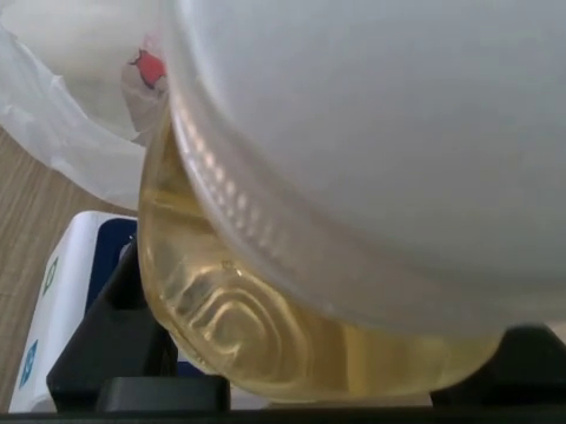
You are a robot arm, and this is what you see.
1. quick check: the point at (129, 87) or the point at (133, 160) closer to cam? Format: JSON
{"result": "point at (133, 160)"}
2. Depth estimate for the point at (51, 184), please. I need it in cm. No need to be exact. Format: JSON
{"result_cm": 25}
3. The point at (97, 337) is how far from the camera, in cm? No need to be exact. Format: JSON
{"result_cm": 7}
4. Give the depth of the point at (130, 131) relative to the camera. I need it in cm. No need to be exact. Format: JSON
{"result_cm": 32}
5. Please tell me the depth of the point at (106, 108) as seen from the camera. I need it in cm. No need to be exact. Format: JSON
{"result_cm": 32}
